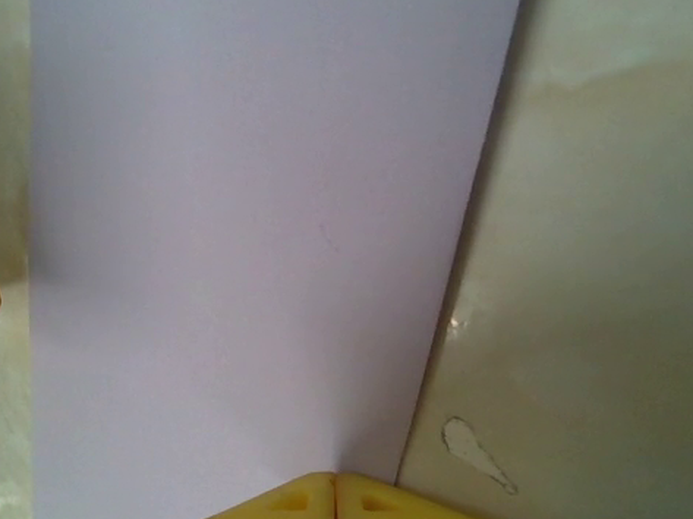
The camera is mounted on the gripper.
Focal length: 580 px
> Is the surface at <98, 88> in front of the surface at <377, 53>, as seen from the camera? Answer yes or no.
no
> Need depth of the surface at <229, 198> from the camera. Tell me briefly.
The depth is 9.3 cm.
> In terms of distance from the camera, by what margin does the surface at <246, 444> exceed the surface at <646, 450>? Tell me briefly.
4.3 cm.
